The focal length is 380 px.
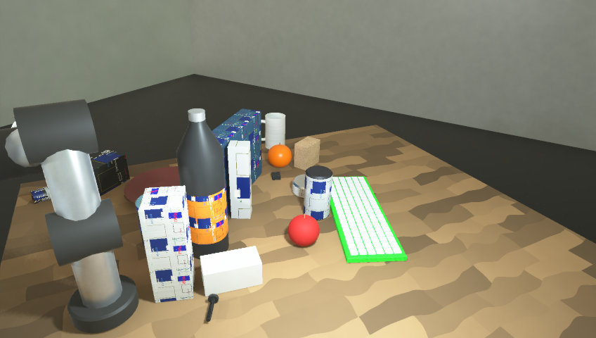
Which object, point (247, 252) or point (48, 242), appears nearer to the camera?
point (247, 252)

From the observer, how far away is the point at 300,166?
1.183m

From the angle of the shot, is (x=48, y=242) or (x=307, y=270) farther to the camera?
(x=48, y=242)

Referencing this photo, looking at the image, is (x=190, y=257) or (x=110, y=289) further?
(x=190, y=257)

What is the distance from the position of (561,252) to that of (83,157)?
98.4 cm

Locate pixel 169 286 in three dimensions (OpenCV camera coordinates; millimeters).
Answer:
(-229, 209, 684)

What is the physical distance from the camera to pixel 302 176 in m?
1.071

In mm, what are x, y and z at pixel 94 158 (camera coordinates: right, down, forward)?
(-546, -29, 1027)

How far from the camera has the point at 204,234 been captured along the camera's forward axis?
2.535 feet

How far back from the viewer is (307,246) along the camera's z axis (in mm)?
855

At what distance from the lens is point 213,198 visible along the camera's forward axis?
0.744 meters

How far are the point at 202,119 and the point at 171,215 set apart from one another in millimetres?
185

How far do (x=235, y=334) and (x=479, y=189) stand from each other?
0.814 metres

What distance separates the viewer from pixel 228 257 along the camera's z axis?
733 mm

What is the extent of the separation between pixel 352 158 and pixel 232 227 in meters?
0.524

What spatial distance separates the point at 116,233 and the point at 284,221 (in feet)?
1.398

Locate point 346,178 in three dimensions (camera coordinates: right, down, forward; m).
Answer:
(0.139, 0.027, 1.106)

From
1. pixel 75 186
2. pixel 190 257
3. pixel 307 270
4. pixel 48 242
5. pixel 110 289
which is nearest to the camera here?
pixel 75 186

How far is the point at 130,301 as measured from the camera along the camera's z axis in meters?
0.656

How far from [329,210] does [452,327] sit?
405 mm

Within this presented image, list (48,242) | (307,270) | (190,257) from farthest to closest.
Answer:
(48,242) → (307,270) → (190,257)

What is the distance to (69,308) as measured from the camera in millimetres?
637

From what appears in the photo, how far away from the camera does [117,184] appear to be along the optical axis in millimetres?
1051
